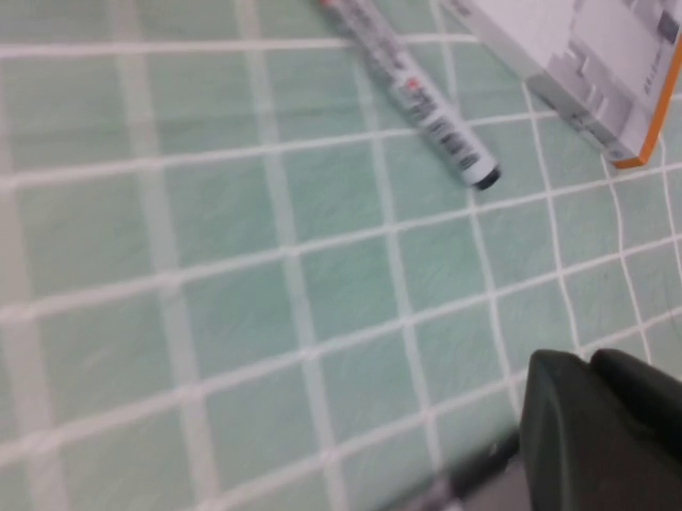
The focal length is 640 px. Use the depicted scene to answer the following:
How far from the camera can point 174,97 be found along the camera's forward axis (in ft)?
0.700

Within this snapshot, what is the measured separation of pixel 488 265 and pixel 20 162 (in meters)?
0.191

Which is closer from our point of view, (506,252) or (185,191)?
(185,191)

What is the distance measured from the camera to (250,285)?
0.226m

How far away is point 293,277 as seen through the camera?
0.771 feet

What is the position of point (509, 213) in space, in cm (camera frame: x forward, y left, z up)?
(30.0, -8.1, 2.4)

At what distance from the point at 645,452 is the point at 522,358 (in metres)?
0.222

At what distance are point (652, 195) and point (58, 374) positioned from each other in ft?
1.019

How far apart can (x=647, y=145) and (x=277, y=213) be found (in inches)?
9.16

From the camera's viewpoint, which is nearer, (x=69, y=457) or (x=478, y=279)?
(x=69, y=457)

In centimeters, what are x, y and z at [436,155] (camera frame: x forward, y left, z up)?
(27.7, -4.4, 4.6)

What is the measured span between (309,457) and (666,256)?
0.781ft

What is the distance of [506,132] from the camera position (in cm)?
30.4

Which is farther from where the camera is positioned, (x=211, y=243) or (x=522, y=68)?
(x=522, y=68)

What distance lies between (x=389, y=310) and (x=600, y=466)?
7.23 inches

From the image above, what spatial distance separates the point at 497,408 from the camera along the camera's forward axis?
28.0 centimetres

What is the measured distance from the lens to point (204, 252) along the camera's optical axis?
0.219 m

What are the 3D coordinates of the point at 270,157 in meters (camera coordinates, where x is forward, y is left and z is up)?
(0.229, 0.023, 0.038)

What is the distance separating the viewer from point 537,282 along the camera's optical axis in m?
0.305

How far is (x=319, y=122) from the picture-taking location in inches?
9.53

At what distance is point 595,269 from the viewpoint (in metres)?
0.326
